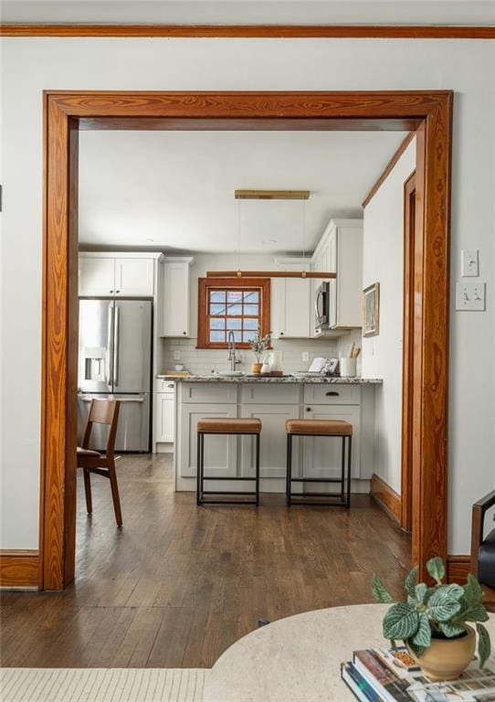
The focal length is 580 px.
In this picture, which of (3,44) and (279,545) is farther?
(279,545)

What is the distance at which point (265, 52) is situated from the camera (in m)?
2.70

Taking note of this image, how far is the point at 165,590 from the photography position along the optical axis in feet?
8.82

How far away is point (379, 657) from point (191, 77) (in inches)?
98.7

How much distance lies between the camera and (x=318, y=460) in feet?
15.6

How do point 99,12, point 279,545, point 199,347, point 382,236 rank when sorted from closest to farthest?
point 99,12
point 279,545
point 382,236
point 199,347

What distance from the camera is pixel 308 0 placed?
2.52 m

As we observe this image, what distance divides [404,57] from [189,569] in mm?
2701

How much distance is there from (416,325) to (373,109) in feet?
3.35

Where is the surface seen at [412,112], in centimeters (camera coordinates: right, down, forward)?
(76, -109, 266)

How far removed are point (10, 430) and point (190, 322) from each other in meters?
5.41

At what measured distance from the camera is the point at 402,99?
2662mm

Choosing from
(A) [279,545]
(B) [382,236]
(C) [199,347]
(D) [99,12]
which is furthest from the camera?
(C) [199,347]

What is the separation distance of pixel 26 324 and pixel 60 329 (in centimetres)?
17

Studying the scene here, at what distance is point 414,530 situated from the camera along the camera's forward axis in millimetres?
2742

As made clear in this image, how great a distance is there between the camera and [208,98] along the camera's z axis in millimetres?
2701

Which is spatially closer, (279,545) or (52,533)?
(52,533)

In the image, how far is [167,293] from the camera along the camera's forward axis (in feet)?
25.5

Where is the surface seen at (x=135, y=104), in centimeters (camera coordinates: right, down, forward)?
(-52, -115, 271)

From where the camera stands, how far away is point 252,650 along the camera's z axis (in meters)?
1.29

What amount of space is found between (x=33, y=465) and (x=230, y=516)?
173 cm

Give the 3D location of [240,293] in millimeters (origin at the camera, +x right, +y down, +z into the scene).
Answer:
(-96, -801, 8133)

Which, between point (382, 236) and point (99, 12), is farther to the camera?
point (382, 236)
